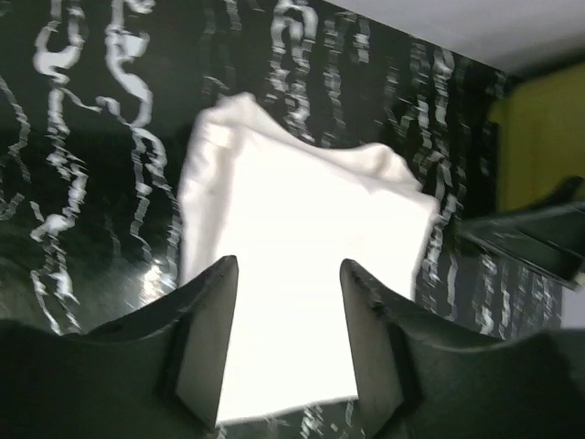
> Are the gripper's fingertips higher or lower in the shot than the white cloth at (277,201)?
Lower
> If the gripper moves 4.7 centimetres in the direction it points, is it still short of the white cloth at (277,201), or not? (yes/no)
Yes
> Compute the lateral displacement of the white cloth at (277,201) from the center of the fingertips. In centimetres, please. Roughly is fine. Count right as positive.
-1
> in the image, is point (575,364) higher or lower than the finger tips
Lower
